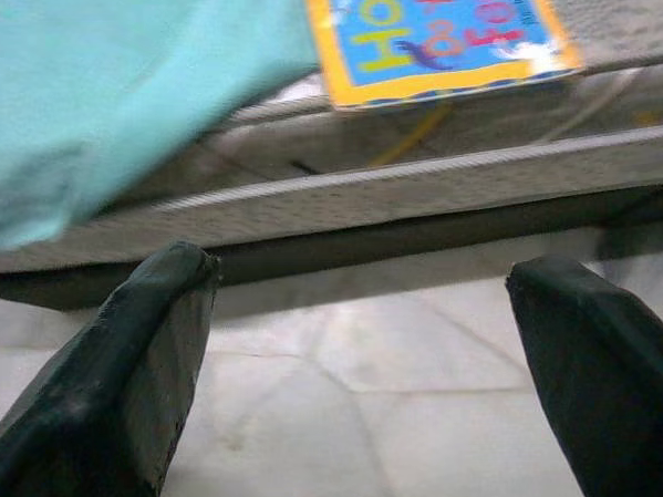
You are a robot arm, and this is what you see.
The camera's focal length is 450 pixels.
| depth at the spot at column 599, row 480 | 2.8 in |
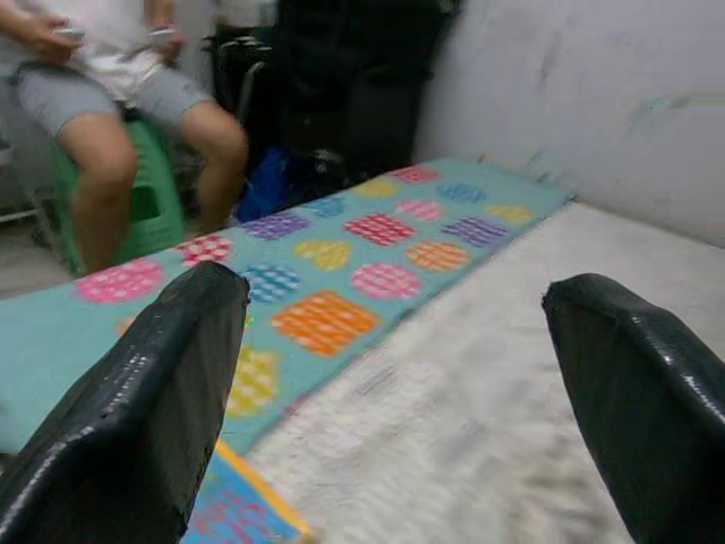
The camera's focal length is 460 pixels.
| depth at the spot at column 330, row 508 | 18.6 in |
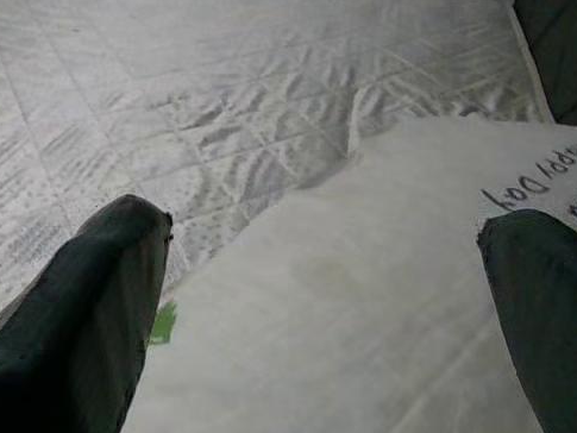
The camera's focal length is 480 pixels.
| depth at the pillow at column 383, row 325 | 11.5 in |
